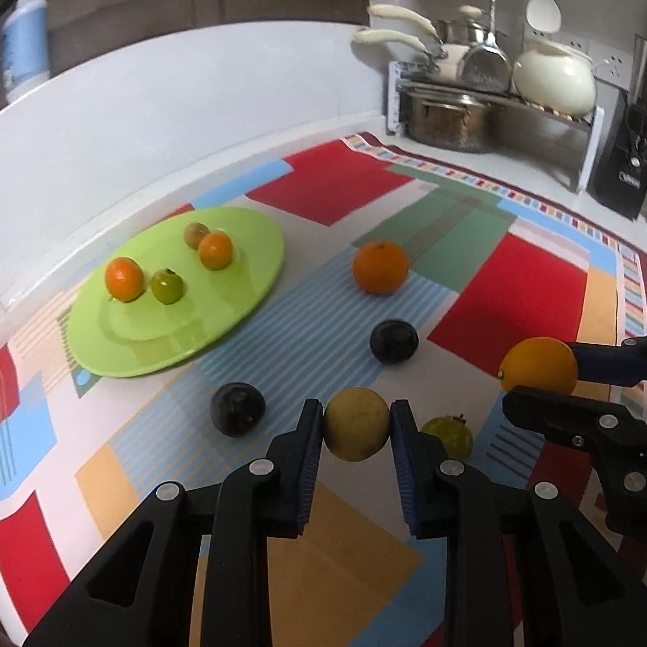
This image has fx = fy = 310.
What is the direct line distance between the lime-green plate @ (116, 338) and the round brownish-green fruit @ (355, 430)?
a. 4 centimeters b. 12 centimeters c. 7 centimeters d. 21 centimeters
d. 21 centimeters
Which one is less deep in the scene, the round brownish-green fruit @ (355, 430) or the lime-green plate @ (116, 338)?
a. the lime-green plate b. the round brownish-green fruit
b. the round brownish-green fruit
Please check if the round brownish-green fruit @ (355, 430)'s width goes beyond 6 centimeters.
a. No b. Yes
a. No
